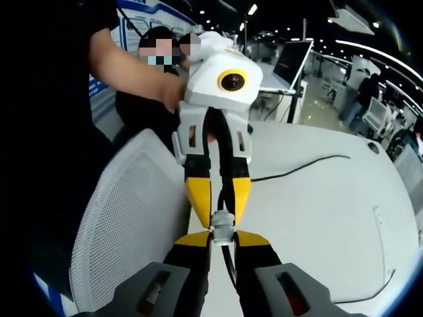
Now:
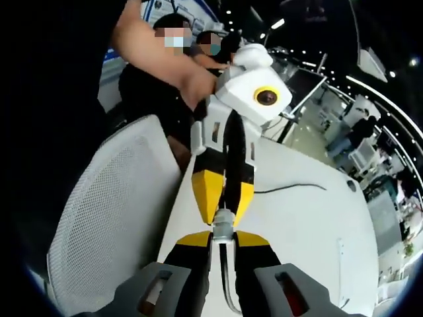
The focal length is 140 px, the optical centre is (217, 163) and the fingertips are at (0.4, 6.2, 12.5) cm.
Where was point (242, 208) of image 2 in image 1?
[239, 205]
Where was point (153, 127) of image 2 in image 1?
[150, 141]
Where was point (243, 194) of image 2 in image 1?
[237, 191]
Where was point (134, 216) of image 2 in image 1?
[152, 229]
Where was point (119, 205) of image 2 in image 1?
[134, 222]
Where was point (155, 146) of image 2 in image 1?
[157, 157]
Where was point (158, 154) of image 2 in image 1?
[162, 165]
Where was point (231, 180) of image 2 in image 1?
[226, 177]
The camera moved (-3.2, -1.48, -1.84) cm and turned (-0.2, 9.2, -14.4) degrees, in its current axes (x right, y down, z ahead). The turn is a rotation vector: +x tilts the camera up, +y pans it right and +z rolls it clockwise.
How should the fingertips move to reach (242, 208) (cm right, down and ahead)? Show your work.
Match in image 1: (239, 205)
Lens distortion: small
Corrected for the turn = (239, 205) rotated by (0.2, -9.2, 14.4) degrees = (206, 206)
Disparity in x = 206 - 242 = -36 px
Pixels from centre = 206 - 217 = -11 px
Depth = (focal length · move right - pixels from centre · move ahead) / disparity = (140 · (-3.2) - (-11) · (-1.84)) / (-36) = (-448 - 20.24) / (-36) = -468.24 / (-36) = 13.0 cm
Right of the camera = (x - centre x) · depth / focal length = (242 - 217) · 13.0 / 140 = 2.3 cm
Down from the camera = (y - centre y) · depth / focal length = (208 - 163) · 13.0 / 140 = 4.2 cm
Offset = (right, down, depth) - fingertips = (2.3, 4.2, 13.0) - (0.4, 6.2, 12.5) = (1.9, -2.0, 0.5) cm
Between the fingers? no
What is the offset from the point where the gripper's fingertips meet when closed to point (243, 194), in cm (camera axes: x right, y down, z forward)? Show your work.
Match in image 1: (237, 191)
Lens distortion: small
Corrected for the turn = (237, 191) rotated by (0.2, -9.2, 14.4) degrees = (207, 192)
Disparity in x = 207 - 243 = -36 px
Pixels from centre = 207 - 217 = -10 px
Depth = (focal length · move right - pixels from centre · move ahead) / disparity = (140 · (-3.2) - (-10) · (-1.84)) / (-36) = (-448 - 18.4) / (-36) = -466.4 / (-36) = 13.0 cm
Right of the camera = (x - centre x) · depth / focal length = (243 - 217) · 13.0 / 140 = 2.4 cm
Down from the camera = (y - centre y) · depth / focal length = (194 - 163) · 13.0 / 140 = 2.9 cm
Offset = (right, down, depth) - fingertips = (2.4, 2.9, 13.0) - (0.4, 6.2, 12.5) = (2.0, -3.3, 0.5) cm
Between the fingers? no
